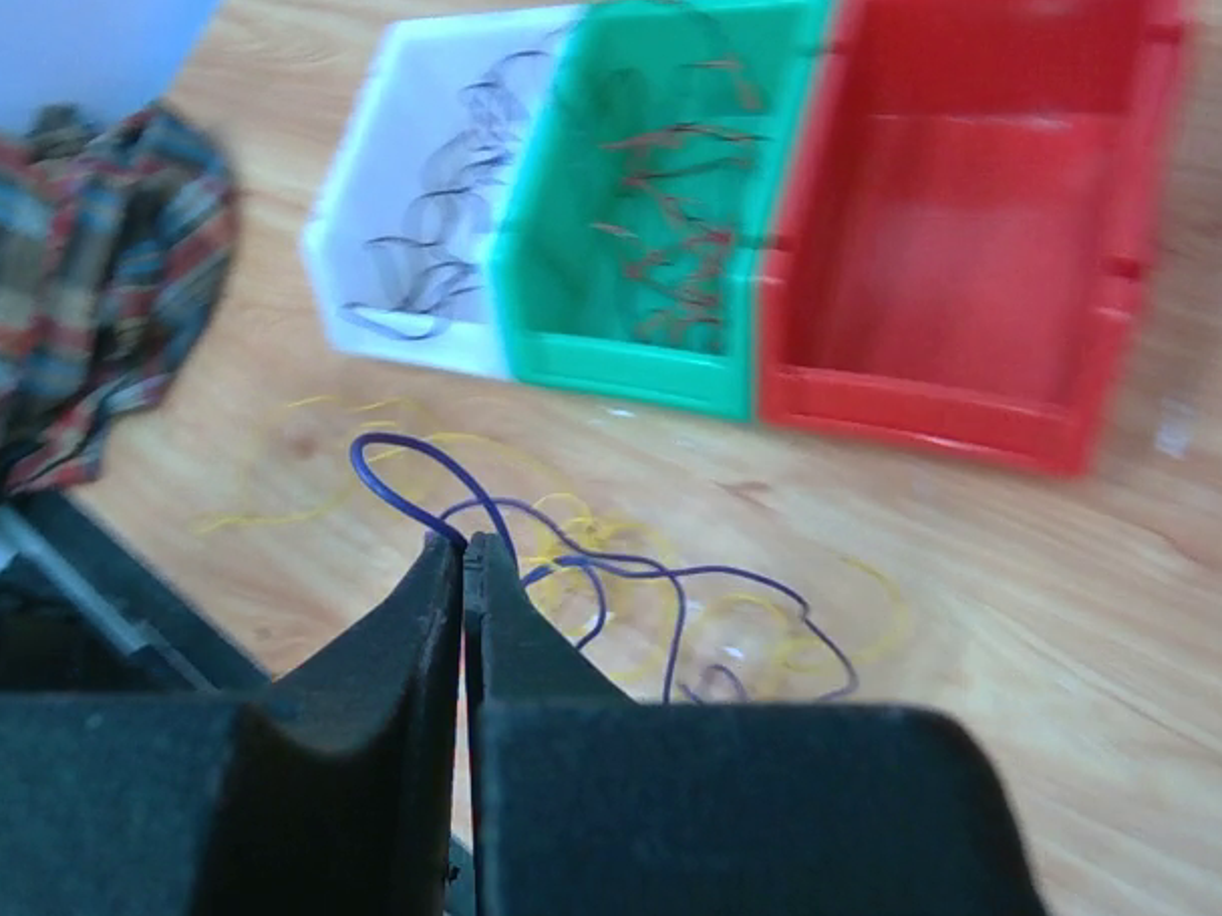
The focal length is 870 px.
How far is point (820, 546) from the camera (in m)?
0.365
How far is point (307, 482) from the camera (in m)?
0.508
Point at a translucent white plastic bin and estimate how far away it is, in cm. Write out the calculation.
Position in the image: (391, 246)
Edges: (393, 360), (465, 15)
Apparent span = √((465 − 393)² + (360 − 15)²) = 352 px
True span ≈ 18.5 cm
Distance from the camera = focal length × true span ÷ apparent span = 870 × 18.5 ÷ 352 = 45.7 cm
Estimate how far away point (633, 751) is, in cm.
3.2
